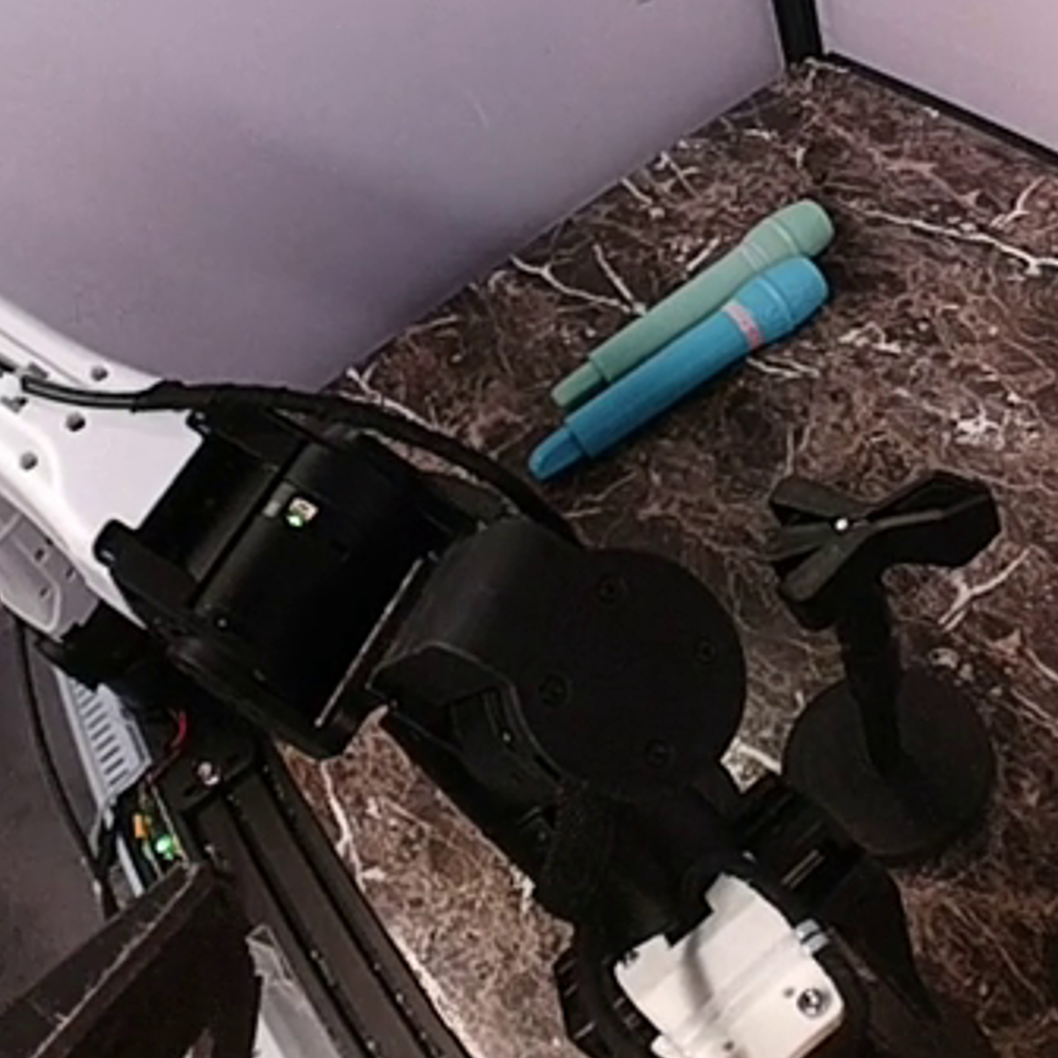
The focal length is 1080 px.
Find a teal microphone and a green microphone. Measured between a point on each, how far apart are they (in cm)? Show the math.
Teal microphone: at (776, 300), depth ≈ 72.3 cm
Green microphone: at (798, 231), depth ≈ 76.1 cm
Offset across the image ≈ 5.7 cm
Depth offset = 76.1 − 72.3 = 3.8 cm
Distance = √(offset across the image² + depth offset²) = √(5.7² + 3.8²) = 6.9 cm
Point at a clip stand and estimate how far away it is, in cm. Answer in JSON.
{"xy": [889, 750], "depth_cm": 50.5}
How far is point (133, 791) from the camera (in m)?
0.608
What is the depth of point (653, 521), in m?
0.672
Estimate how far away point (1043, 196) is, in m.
0.781
